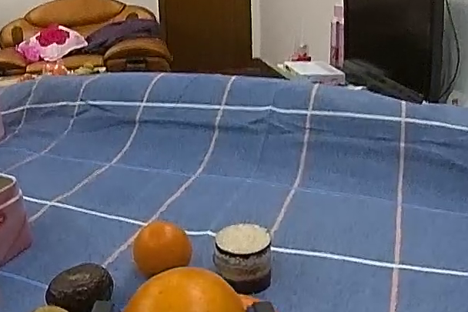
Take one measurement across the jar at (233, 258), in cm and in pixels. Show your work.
True span ≈ 3.5 cm
Endpoints: (212, 258), (272, 258)
Span in pixels = 272 − 212 = 60 px
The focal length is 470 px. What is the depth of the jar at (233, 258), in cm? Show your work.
Depth = focal length × true span ÷ span in pixels = 470 × 3.5 ÷ 60 = 27.4 cm
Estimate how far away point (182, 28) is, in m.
4.315
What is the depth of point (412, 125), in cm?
38.5
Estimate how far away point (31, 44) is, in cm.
340.4
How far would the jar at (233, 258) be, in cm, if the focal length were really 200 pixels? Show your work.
Depth = focal length × true span ÷ span in pixels = 200 × 3.5 ÷ 60 = 11.7 cm
